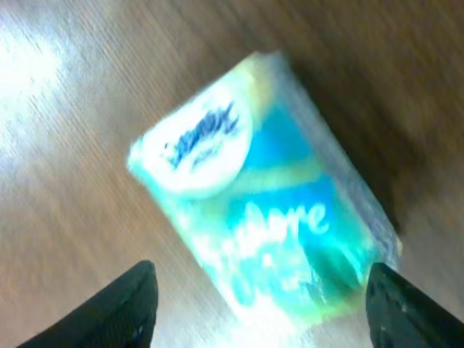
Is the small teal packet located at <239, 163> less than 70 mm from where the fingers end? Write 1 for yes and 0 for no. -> 1
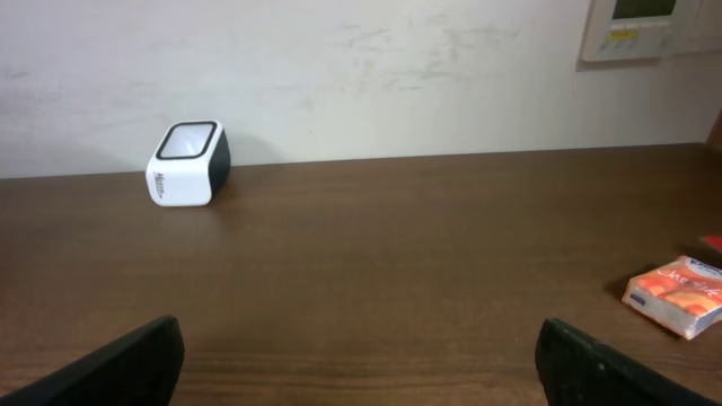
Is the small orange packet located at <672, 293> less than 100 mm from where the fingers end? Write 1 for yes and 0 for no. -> 0
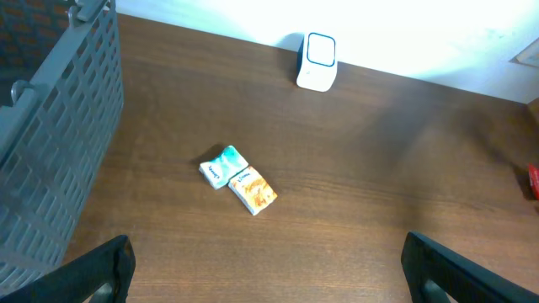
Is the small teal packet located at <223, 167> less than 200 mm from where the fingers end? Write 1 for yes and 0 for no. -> 0
